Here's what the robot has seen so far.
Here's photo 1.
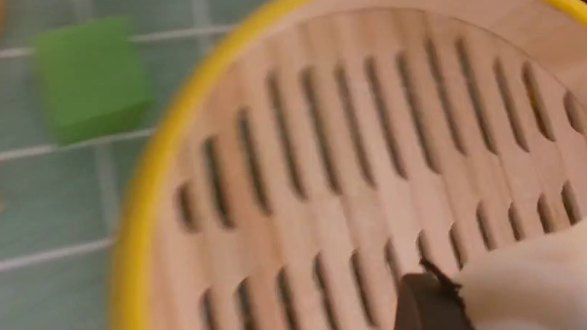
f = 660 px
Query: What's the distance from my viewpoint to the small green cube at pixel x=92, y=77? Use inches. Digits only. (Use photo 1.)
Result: 9.0
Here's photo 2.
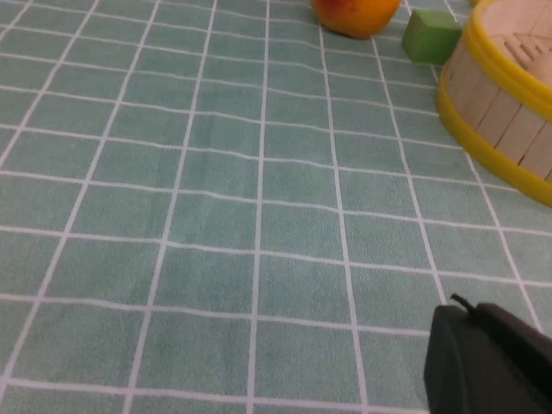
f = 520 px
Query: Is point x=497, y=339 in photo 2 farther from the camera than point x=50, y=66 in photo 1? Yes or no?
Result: no
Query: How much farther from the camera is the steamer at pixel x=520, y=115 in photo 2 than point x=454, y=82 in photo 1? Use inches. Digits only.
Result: 1.7
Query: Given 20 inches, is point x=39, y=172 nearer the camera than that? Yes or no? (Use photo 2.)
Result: yes
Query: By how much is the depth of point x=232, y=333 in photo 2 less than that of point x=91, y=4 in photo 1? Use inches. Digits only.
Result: 1.5
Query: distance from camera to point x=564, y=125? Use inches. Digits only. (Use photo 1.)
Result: 11.5
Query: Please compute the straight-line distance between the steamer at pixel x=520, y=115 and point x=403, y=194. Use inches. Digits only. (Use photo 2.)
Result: 3.4
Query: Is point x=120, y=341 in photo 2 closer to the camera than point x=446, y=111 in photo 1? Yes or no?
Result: yes
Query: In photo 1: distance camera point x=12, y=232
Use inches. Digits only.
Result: 9.4
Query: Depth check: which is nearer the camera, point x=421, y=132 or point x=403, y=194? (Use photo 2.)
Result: point x=403, y=194
